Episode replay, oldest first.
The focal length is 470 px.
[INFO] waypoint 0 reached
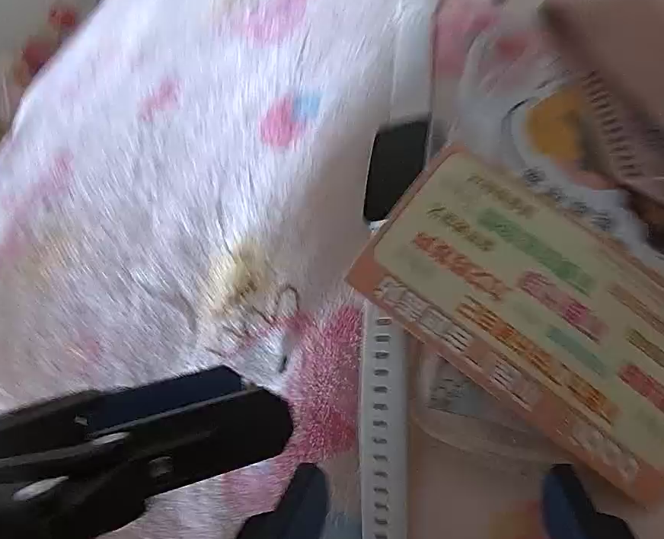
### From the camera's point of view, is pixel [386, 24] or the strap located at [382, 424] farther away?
pixel [386, 24]

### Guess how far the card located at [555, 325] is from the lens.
99 millimetres

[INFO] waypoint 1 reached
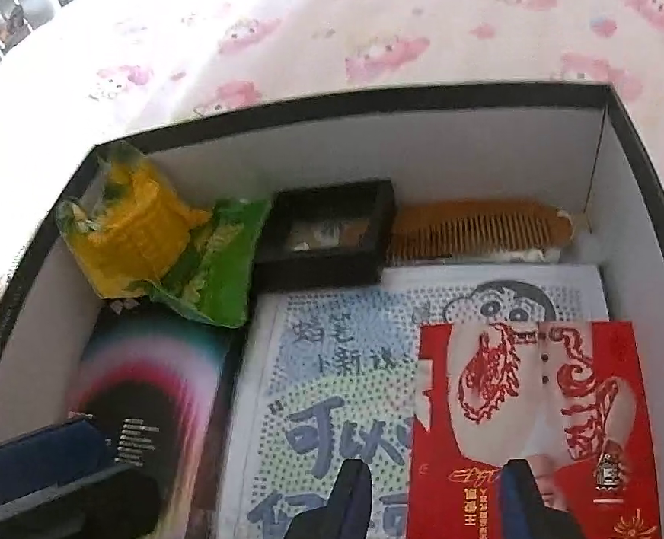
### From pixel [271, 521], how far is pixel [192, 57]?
503 millimetres

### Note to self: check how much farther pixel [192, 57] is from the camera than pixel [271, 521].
333 millimetres

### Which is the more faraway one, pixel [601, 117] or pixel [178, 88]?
pixel [178, 88]

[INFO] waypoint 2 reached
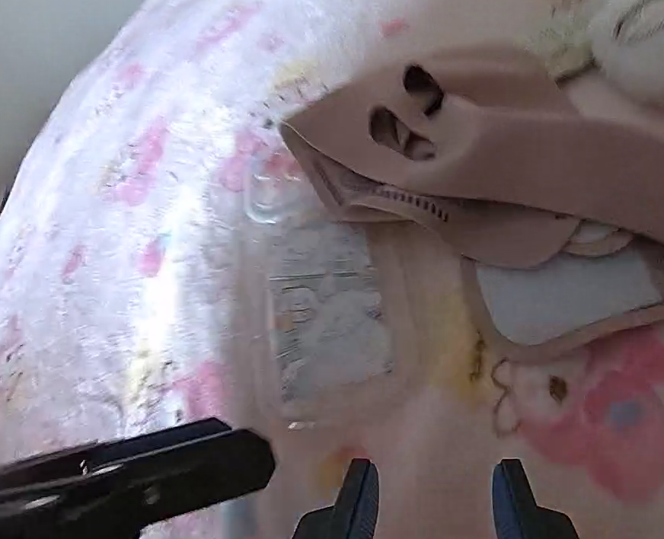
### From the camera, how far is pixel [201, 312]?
228 millimetres

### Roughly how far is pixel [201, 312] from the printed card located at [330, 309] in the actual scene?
77 millimetres

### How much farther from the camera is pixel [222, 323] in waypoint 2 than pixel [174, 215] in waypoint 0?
29 millimetres

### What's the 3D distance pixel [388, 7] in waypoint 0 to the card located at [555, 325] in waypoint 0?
142 millimetres

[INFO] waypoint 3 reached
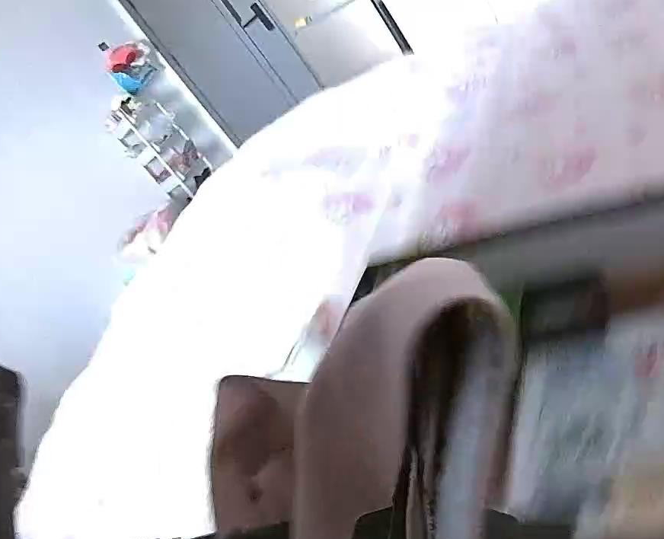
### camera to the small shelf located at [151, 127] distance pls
2347 millimetres

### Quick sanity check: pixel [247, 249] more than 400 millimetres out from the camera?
yes

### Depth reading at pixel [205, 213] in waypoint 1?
265 millimetres

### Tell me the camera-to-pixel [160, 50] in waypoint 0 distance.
263 millimetres

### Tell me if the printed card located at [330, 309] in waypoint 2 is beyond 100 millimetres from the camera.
yes

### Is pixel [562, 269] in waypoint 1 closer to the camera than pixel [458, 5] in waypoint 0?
no

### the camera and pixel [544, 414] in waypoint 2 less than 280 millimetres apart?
yes

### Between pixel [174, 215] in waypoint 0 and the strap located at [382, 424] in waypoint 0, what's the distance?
124 millimetres

